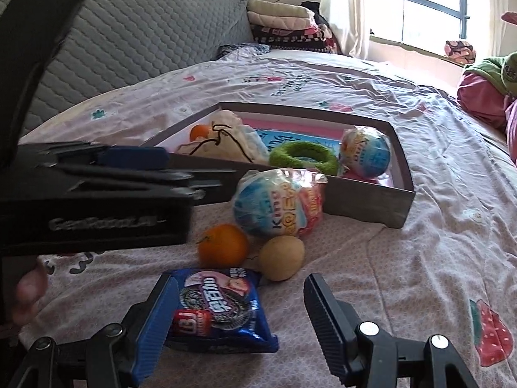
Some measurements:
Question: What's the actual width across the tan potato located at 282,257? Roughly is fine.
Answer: The breadth of the tan potato located at 282,257 is about 3 centimetres.

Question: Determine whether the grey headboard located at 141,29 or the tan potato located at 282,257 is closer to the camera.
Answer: Comparing the grey headboard located at 141,29 with the tan potato located at 282,257, the nearer to the camera is the tan potato.

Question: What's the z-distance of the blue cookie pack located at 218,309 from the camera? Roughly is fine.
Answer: Seen from the camera, the blue cookie pack located at 218,309 lies at a depth of 13 centimetres.

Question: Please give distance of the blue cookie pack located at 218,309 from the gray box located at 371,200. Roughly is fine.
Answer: The distance from the blue cookie pack located at 218,309 to the gray box located at 371,200 is 15 centimetres.

